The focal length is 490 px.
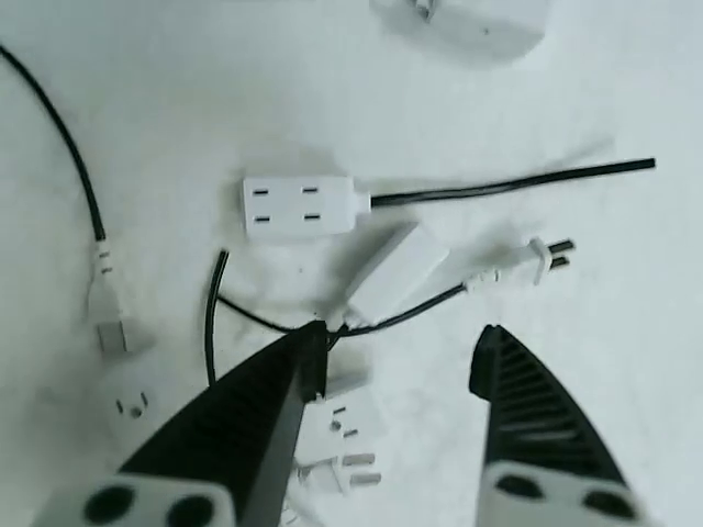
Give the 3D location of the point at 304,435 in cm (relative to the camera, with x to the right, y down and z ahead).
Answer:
(-2.6, 7.9, 22.8)

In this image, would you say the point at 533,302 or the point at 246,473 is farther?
the point at 533,302

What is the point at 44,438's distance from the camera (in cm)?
24.5

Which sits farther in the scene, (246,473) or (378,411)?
(378,411)

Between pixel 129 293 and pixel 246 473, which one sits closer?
pixel 246 473

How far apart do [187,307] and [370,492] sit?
5.15 inches

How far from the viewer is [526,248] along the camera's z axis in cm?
22.7

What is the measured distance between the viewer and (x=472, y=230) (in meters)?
0.236

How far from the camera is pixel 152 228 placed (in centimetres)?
23.3

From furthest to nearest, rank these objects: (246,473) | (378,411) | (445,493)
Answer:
(445,493) → (378,411) → (246,473)

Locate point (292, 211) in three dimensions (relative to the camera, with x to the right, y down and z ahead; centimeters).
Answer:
(-3.0, -2.3, 21.3)

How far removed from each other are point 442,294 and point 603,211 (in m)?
0.088

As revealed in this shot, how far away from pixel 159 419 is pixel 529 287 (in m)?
0.183

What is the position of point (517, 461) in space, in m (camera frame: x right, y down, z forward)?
(0.026, 0.032, 0.082)

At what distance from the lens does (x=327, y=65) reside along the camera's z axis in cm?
22.6

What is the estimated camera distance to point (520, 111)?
0.231 meters

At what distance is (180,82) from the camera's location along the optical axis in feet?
0.740

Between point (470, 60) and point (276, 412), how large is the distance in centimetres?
19.1

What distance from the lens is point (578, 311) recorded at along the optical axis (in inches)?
9.57

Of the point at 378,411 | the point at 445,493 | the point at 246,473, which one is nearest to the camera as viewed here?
the point at 246,473

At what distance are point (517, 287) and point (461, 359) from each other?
0.045 m

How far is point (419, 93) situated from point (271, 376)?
16.4cm

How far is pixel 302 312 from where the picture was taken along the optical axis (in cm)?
23.9
